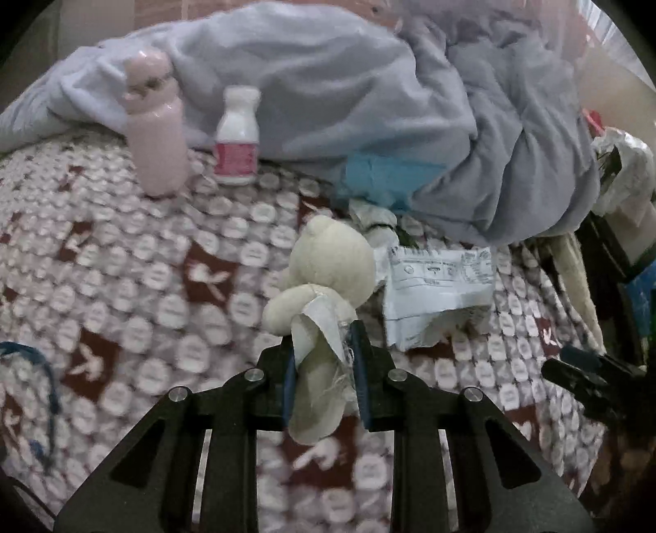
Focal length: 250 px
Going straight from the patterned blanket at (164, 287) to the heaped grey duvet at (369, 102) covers 24.3 cm.
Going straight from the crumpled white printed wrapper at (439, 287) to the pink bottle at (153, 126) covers 28.7 cm.
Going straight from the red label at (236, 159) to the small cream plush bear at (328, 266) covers 19.2 cm.
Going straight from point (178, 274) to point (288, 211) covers 13.1 cm.
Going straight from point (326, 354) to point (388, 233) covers 13.1 cm.
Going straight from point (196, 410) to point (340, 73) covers 27.8 cm.
